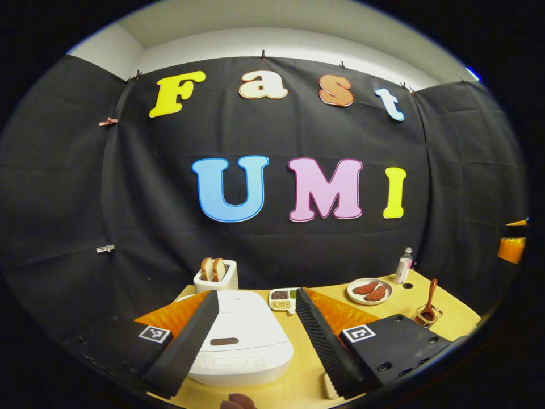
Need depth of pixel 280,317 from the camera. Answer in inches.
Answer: 20 inches.
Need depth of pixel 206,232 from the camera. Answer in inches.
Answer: 29 inches.
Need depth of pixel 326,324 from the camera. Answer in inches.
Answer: 3 inches.
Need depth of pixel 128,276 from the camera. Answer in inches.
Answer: 25 inches.
